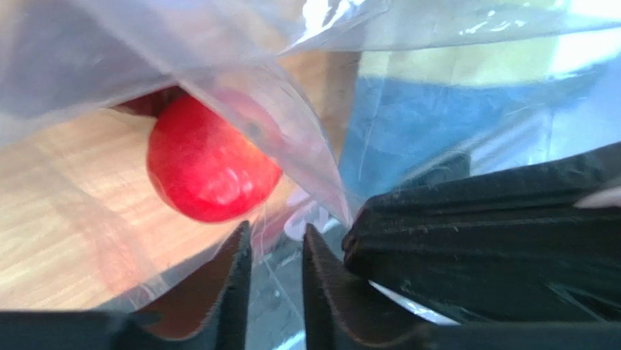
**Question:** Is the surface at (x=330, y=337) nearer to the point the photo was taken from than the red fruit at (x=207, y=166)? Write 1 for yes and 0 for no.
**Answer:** 1

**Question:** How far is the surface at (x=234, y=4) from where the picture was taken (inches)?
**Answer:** 13.1

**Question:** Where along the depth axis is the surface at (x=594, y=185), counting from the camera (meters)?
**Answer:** 0.074

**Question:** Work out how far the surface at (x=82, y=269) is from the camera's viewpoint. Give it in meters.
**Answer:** 0.327

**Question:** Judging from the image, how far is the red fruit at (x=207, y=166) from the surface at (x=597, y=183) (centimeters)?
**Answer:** 20.6

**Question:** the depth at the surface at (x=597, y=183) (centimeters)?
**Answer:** 7.4

